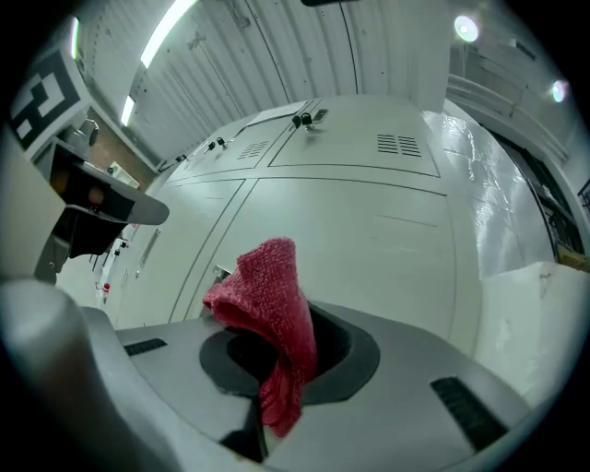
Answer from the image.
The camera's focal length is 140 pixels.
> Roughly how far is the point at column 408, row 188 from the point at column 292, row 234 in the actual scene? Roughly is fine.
Around 0.14 m.
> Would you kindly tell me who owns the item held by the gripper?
I'm sorry, but the photo can't show who owns it.
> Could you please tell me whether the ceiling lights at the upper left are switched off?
No, they're switched on.
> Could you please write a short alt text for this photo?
Fisheye view of a gripper holding a reddish-pink cloth in front of pale cabinet-like panels.
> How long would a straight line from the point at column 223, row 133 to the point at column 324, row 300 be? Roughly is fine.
Around 0.73 m.
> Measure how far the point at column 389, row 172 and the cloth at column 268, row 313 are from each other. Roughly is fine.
Around 0.19 m.
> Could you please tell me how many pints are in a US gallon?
Eight pints.
